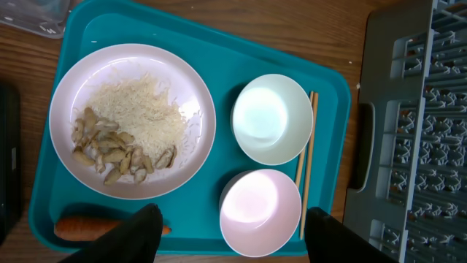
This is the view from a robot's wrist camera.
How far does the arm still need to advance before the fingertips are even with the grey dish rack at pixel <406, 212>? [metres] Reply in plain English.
About 0.178 meters along the axis.
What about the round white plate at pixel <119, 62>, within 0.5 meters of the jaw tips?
Yes
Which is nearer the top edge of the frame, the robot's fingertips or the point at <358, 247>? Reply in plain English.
The robot's fingertips are closer to the top edge than the point at <358, 247>.
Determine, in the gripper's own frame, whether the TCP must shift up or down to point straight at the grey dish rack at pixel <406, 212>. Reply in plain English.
Shift down.
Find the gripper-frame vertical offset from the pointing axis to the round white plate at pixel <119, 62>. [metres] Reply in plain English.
Move 0.022 meters up.
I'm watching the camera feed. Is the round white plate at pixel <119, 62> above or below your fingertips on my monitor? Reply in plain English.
In the shot, the round white plate at pixel <119, 62> is above the fingertips.
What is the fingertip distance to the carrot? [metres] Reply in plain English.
approx 0.254 meters
